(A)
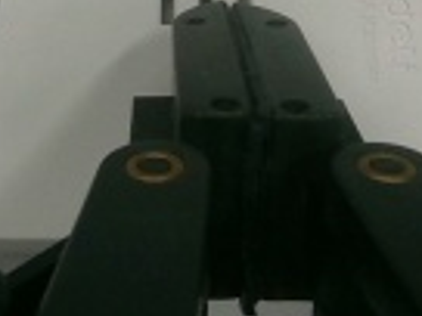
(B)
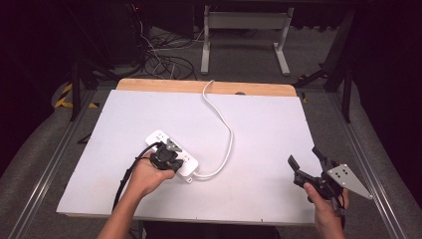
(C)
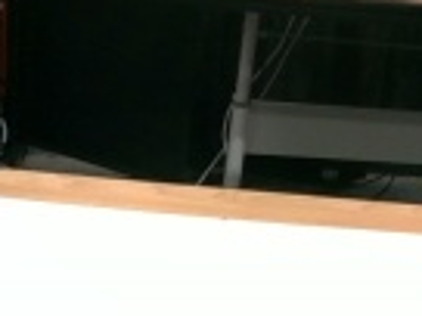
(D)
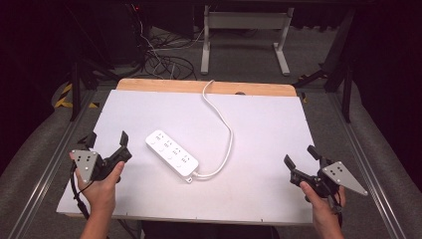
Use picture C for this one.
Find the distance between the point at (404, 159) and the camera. 206.3 centimetres
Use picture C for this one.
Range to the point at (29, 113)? 220.2 centimetres
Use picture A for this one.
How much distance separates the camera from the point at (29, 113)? 10.9 centimetres
